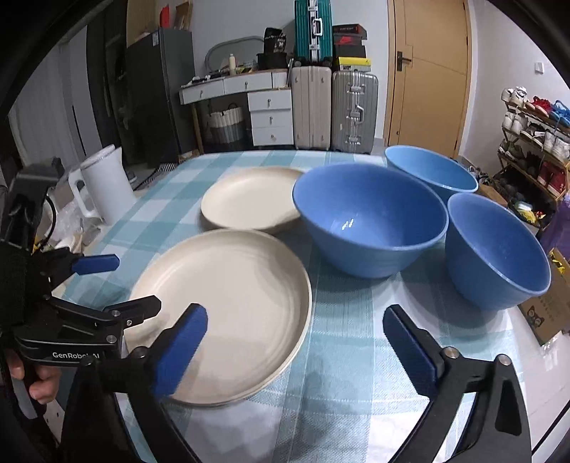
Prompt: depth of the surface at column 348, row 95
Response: 149.2 centimeters

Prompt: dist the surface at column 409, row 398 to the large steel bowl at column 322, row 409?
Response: no large steel bowl visible

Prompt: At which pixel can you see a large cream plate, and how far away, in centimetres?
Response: column 228, row 303, 21.9 centimeters

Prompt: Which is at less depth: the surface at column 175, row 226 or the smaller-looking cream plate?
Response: the surface at column 175, row 226

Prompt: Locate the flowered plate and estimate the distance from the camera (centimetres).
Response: flowered plate not found

